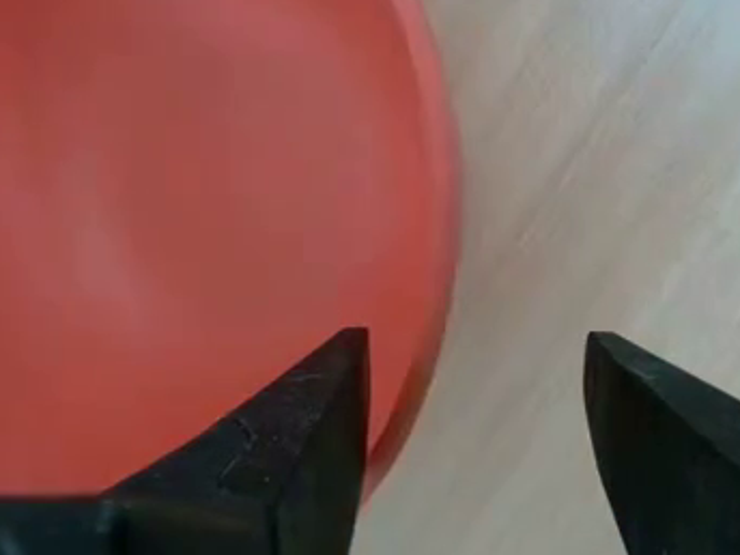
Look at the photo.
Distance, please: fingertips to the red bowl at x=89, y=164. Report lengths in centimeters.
11.5 centimeters.
